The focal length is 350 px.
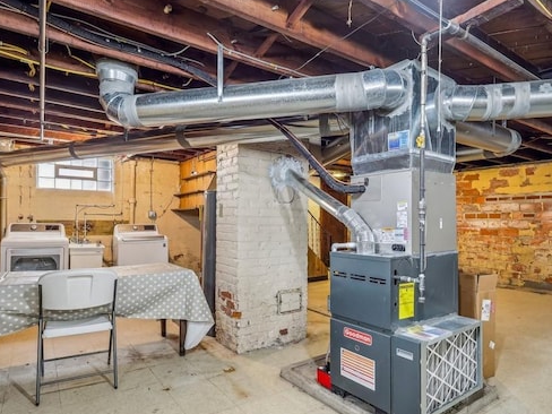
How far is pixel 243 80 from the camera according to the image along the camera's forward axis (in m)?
2.81

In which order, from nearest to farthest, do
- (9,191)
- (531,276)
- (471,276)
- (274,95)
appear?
(274,95) → (471,276) → (9,191) → (531,276)

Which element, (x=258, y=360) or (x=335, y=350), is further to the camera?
(x=258, y=360)

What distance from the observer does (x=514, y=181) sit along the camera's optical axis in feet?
20.8

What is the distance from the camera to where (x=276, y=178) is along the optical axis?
3.51 metres

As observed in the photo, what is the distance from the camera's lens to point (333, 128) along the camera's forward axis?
2.79 meters

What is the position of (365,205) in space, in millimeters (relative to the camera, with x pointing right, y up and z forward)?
(613, 9, 2428)

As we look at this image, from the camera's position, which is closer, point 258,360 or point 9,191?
point 258,360

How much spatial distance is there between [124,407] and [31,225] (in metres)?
3.55

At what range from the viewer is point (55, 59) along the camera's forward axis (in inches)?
92.0

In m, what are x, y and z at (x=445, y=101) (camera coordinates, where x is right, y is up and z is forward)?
(1.05, 0.65, 2.24)

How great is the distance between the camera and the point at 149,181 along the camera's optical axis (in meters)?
6.05

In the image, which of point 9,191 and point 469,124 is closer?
point 469,124

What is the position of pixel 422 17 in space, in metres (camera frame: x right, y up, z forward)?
(0.79, 1.02, 1.96)

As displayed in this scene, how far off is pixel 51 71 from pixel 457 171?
22.7 feet

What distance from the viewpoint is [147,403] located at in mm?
2342

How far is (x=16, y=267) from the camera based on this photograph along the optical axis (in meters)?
4.27

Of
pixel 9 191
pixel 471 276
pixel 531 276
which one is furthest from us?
pixel 531 276

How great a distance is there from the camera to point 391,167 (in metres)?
2.26

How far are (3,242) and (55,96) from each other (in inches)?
86.8

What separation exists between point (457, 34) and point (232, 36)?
1.29 metres

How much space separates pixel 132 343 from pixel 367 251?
2.56 m

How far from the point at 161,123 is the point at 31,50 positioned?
888 mm
